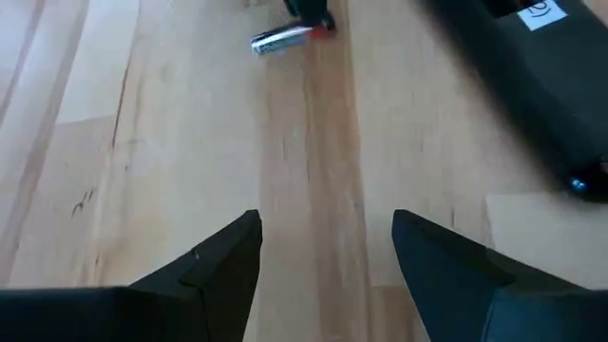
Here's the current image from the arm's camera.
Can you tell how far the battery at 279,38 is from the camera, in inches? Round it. 6 in
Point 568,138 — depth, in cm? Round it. 10 cm
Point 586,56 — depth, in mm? 103 mm
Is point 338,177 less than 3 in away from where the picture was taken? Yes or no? no
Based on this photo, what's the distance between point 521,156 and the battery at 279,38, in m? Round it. 0.12 m
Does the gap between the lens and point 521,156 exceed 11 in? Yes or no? no
